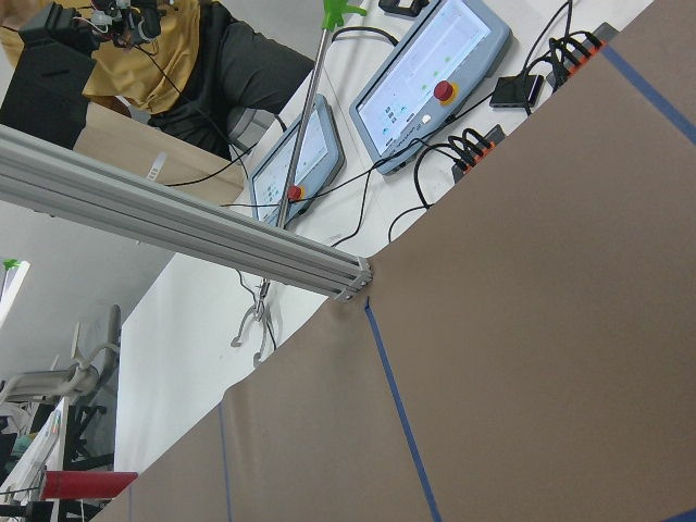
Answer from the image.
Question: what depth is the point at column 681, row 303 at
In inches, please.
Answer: About 15.9 in.

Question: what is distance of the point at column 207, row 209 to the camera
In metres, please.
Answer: About 0.540 m.

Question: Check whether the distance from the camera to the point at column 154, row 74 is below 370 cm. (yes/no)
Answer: Yes.

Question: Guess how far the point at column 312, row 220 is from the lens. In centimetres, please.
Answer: About 103.8 cm.

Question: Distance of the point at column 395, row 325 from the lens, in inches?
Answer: About 25.0 in.

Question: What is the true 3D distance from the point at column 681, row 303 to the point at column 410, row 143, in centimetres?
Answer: About 47.6 cm.

